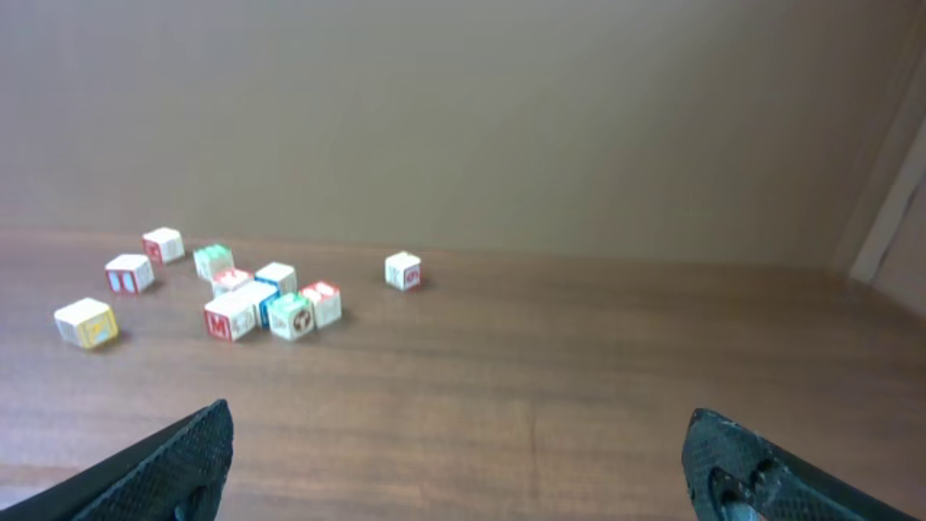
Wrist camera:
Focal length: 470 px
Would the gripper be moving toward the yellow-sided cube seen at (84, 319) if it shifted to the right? No
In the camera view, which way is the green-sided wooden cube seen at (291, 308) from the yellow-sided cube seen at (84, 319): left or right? Right
